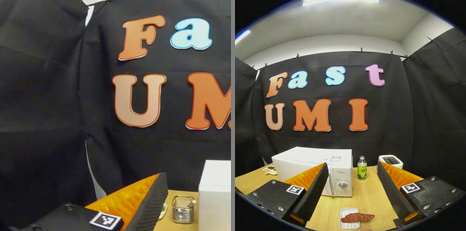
Could you estimate how far the small metal jar at (183, 209) is from the camera in centimetres? Roughly is fine.
Around 53 cm.

Which is nearer to us in this shot, the spot at (205, 187) or the spot at (169, 123)?
Closer: the spot at (205, 187)

what depth is the spot at (89, 124) at
Report lengths in centimetres. Roughly is fine.
The depth is 106 cm.

Camera distance of the spot at (197, 122) in centimetres? Roughly is fine.
About 77 cm.

The spot at (81, 193) is how far from the camera in centimetres? Roughly is fine.
The camera is 99 cm from the spot at (81, 193).

Find the distance between the spot at (162, 61) and the camera. Report lengths in centimetres. Roughly is fine.
About 87 cm.

What's the distance from my viewpoint to the spot at (206, 30) in centimetres? Roughly is fine.
Somewhere near 77 cm.

